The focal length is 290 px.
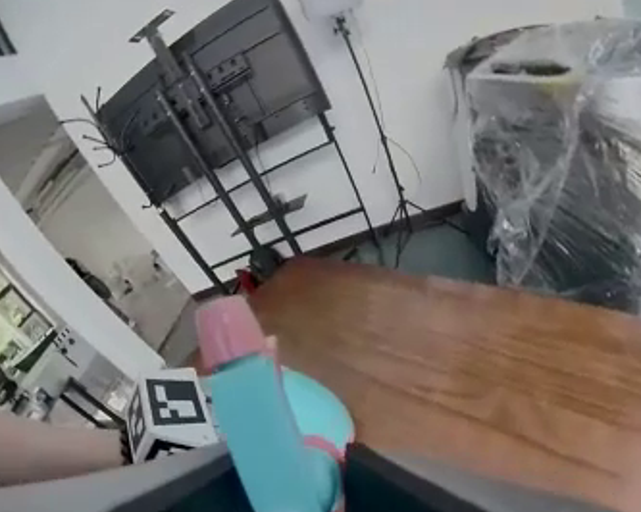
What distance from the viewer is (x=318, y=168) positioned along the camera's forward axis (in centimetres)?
162.2

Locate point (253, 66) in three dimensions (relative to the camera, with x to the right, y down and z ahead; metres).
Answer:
(-0.302, -0.891, 1.243)

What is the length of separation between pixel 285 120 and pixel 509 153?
1107 millimetres

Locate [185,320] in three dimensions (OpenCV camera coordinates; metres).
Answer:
(-1.202, 0.556, 2.393)

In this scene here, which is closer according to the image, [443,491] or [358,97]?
[443,491]

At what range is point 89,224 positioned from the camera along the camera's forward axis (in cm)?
375.0

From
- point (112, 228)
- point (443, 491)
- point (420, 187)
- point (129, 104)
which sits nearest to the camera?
point (443, 491)

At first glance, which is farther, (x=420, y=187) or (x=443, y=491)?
(x=420, y=187)

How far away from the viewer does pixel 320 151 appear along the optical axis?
157.1 cm

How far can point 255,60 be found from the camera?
1.229m

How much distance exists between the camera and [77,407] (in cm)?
152.9

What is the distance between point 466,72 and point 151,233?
7.649 feet

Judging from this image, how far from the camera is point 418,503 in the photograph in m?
0.057

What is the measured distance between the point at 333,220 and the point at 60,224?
4696 mm

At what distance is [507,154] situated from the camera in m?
0.520

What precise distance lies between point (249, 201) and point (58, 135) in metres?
3.001

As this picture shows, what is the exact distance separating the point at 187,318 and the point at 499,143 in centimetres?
254.6

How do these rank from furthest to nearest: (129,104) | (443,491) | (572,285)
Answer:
(129,104) > (572,285) > (443,491)

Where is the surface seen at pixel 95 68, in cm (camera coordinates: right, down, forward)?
(-141.5, -126.3, 145.1)

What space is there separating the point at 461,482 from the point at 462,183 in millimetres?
1798

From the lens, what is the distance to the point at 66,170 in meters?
3.287

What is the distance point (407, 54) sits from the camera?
1319 mm
